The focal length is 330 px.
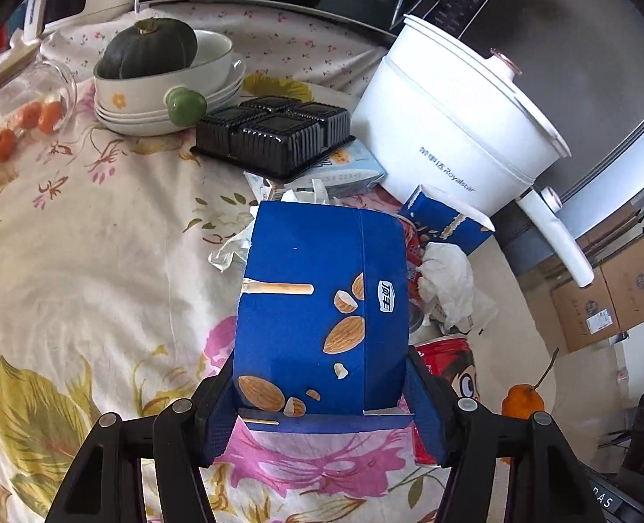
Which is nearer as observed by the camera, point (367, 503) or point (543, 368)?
point (367, 503)

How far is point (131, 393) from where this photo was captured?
0.452 ft

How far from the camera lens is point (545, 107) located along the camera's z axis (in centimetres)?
33.8

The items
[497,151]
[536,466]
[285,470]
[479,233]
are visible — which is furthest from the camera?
[479,233]

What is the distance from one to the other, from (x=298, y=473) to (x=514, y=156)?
29.8 cm

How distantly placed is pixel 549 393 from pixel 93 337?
0.48 metres

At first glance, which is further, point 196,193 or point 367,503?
point 196,193

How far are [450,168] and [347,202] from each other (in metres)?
0.10

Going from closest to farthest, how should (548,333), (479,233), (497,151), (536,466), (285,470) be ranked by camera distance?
(536,466) → (285,470) → (497,151) → (479,233) → (548,333)

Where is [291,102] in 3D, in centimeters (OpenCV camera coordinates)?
(-3.0, -15.6, 25.1)

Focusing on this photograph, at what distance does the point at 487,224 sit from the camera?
9.79 inches

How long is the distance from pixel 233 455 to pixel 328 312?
0.418 feet

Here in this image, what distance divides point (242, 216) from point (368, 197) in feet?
0.44

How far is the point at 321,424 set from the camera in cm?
8.7

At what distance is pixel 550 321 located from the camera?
1.09 meters

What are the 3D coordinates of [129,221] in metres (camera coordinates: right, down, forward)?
(-0.151, -0.033, 0.189)

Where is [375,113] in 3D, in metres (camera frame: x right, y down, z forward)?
(0.053, -0.152, 0.263)

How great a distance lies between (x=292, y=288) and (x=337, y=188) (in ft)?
0.56

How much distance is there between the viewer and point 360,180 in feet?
0.83

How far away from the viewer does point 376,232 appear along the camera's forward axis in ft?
0.36

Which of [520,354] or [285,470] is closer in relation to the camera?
[285,470]

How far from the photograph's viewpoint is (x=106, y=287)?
0.529 feet

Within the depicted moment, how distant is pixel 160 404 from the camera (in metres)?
0.14
